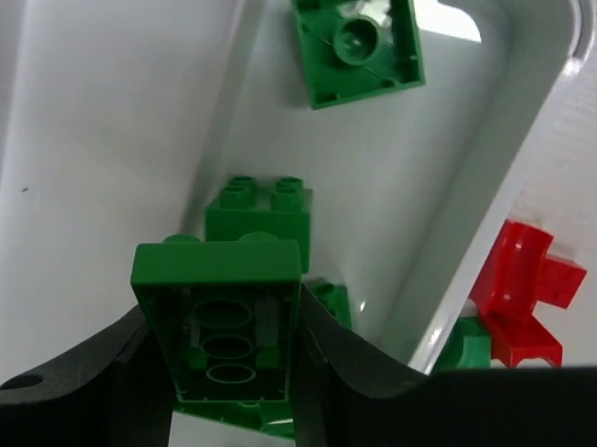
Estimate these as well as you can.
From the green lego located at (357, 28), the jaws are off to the left as seen in the photo.
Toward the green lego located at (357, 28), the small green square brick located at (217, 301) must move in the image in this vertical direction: up.
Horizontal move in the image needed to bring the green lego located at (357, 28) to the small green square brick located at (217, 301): left.
